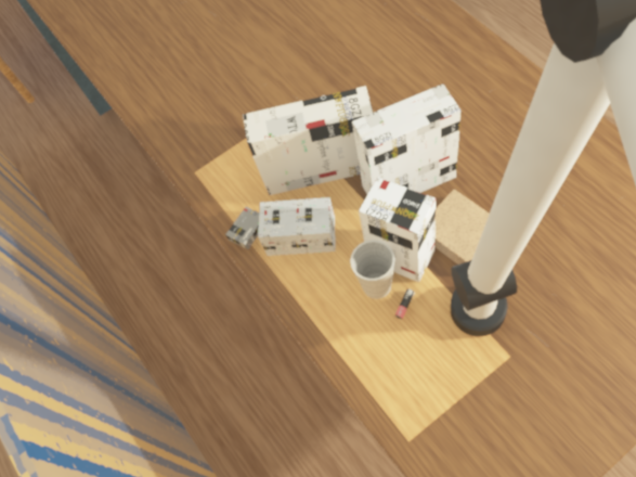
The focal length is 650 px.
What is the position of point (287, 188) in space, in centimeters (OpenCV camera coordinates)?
(-5.4, -9.1, 119.0)

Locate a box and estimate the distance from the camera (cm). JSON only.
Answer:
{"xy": [410, 141], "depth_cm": 101.1}

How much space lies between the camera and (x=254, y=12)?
142.1 cm

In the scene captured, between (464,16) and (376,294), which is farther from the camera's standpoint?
(464,16)

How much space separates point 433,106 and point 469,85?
288 millimetres

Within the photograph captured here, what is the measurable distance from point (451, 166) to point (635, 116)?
0.78 metres

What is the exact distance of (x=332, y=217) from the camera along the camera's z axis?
3.657 feet

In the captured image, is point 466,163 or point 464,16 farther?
point 464,16

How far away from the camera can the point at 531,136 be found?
0.51 metres

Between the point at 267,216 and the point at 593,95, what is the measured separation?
72.8cm

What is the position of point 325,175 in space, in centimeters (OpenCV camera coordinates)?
(1.4, -11.4, 117.5)

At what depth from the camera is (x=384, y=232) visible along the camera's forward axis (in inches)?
38.50

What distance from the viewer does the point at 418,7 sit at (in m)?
1.36

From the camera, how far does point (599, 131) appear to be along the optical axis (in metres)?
1.16

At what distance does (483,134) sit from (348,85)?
288 millimetres

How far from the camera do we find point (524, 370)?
991 millimetres

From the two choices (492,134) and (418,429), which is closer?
(418,429)

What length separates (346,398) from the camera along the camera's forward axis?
3.327 feet
